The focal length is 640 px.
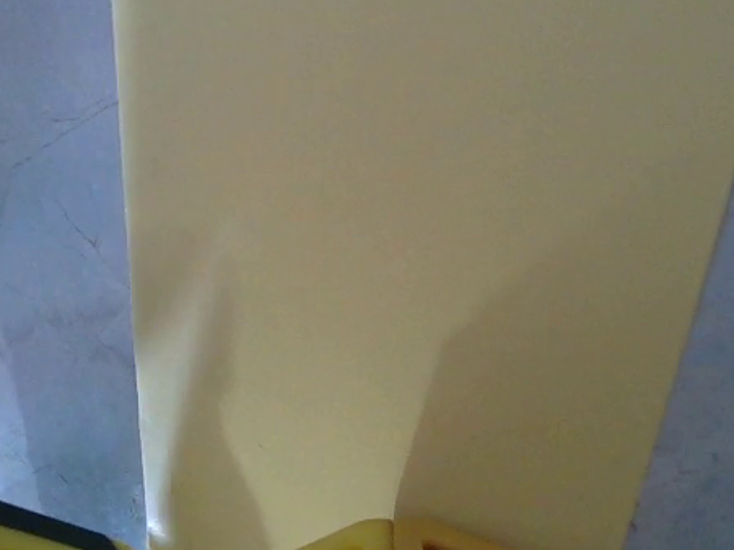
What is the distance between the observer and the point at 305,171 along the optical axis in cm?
9.1

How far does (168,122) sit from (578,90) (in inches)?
2.80

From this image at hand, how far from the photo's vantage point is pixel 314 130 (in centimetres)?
8.8

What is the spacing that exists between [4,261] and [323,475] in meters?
0.12

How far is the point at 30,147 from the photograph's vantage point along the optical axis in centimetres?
14.4

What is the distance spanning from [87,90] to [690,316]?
0.11 meters

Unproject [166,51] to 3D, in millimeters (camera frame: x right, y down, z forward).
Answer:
(-32, -36, 106)

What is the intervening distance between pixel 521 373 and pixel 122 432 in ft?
0.34

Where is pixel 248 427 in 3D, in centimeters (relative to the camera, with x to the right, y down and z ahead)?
(-2.1, 2.7, 11.1)

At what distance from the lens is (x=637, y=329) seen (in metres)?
0.06

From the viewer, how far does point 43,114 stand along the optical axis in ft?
0.45

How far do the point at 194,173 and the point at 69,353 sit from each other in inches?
2.83

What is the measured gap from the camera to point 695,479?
63 mm

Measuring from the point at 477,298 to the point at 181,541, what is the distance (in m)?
0.10

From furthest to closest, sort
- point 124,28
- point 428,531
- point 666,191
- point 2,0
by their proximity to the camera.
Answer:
point 2,0 → point 124,28 → point 428,531 → point 666,191

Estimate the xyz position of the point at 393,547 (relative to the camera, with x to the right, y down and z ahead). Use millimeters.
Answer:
(3, 34, 78)

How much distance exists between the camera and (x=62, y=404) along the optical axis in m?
0.16

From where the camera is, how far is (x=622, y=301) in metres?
0.07

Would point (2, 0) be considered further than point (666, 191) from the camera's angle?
Yes

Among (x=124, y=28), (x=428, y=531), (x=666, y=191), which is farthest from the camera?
(x=124, y=28)

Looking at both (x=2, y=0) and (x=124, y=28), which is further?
(x=2, y=0)

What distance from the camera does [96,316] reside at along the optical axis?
5.50 inches

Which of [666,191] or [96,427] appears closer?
[666,191]
